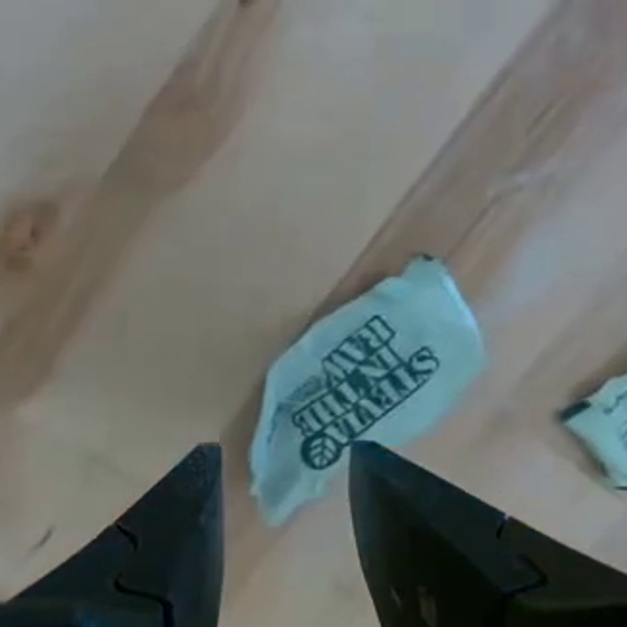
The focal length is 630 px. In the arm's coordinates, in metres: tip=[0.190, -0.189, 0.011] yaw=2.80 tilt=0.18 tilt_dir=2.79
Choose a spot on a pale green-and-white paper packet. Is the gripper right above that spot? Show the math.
Pale green-and-white paper packet: at (370, 377)
Where the gripper would land: (264, 426)
Offset right in the picture ≈ 0.020 m
Offset up in the picture ≈ 0.010 m
Picture right, in the arm's axes = (cos(yaw), sin(yaw)) = (cos(2.80), sin(2.80)) = (-0.942, 0.335)
Picture up, in the arm's axes = (-sin(yaw), cos(yaw)) = (-0.335, -0.942)
Move = offset right × picture right + offset up × picture up = 0.020 × (-0.942, 0.335) + 0.010 × (-0.335, -0.942) = (-0.022, -0.003) m
Goal = tip + move = (0.190, -0.189) + (-0.022, -0.003) = (0.168, -0.192) m
Distance to move = √((-0.022)² + (-0.003)²) = 0.022 m
Lined up (within 0.02 m)? 0.022 ≥ 0.02, so no
